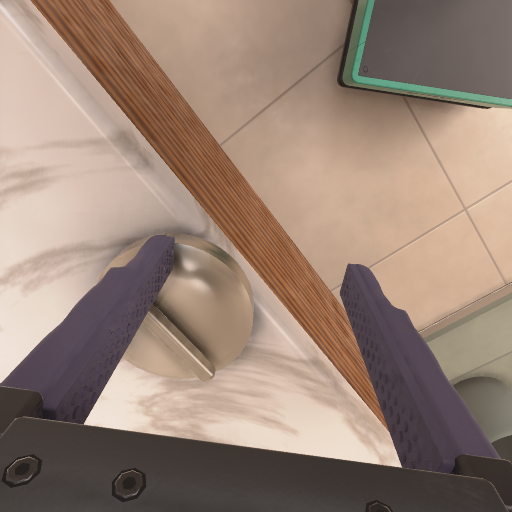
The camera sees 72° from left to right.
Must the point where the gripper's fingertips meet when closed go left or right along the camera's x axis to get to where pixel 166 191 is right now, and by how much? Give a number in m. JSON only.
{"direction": "left", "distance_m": 0.048}

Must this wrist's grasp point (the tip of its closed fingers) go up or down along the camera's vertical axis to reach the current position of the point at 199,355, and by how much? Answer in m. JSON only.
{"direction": "down", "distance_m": 0.048}

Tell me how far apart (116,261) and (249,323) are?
0.254 feet

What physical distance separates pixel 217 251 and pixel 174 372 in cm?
7.7

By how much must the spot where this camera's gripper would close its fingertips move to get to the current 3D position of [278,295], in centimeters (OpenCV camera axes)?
(2.8, 4.7, 29.2)

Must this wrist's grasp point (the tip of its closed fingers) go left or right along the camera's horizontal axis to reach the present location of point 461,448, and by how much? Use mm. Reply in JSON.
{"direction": "right", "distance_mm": 43}

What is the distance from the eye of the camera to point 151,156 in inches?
7.51

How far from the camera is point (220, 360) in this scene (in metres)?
0.201

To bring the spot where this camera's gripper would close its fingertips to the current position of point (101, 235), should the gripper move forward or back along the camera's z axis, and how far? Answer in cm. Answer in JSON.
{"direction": "forward", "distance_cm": 2.4}

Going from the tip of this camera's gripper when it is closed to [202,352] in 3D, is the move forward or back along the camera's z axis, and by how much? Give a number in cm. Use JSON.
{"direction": "forward", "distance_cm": 2.8}

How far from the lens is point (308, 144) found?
102.5 centimetres

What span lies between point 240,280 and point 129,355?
79 millimetres

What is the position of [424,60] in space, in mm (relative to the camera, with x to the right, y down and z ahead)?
(344, -399, 721)

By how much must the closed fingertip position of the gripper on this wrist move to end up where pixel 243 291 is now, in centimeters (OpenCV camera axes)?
(-0.8, 1.4, 1.8)

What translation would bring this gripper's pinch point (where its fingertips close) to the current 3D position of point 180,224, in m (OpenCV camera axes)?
(-0.042, -0.021, 0.021)

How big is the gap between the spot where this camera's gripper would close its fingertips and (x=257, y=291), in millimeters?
46

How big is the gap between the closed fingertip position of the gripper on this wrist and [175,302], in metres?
0.050

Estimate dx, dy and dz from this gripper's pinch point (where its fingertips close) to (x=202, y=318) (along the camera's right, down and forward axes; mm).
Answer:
(-30, 28, 19)

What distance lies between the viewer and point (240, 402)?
23.7 cm

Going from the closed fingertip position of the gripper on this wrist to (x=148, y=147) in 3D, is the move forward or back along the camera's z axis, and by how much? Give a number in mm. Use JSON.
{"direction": "forward", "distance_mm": 27}
